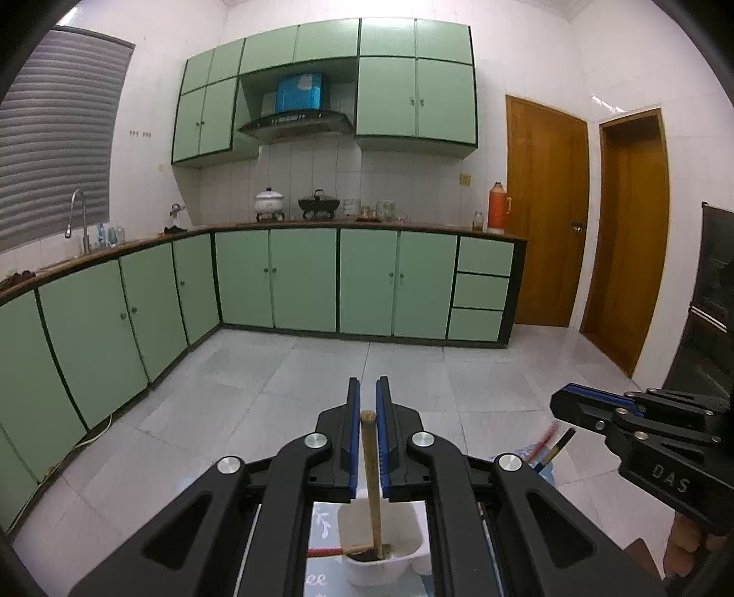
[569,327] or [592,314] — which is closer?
[592,314]

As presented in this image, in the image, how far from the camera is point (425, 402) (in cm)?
131.2

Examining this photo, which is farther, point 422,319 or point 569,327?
point 569,327

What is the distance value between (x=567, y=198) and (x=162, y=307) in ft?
10.198

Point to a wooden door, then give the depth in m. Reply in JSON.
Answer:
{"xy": [546, 216], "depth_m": 1.943}

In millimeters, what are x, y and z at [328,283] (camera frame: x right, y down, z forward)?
(-248, -189, 1782)

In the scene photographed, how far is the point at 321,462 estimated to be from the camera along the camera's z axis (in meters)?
0.070

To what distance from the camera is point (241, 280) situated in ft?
6.027

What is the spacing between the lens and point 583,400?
0.383 ft

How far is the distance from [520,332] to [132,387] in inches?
107.30

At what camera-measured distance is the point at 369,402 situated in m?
1.305

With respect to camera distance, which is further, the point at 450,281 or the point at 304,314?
the point at 304,314

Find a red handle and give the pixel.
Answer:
(324, 552)

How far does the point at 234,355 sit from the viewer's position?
162.9cm

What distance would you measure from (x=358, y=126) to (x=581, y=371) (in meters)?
2.207

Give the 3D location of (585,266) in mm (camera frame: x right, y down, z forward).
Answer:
(2015, -430, 2003)

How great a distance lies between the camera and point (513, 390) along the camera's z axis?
1382mm

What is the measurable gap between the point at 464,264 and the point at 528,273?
940mm

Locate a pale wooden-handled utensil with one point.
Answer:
(370, 464)

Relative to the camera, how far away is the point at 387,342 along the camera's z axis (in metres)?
1.898

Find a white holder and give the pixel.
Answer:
(404,547)
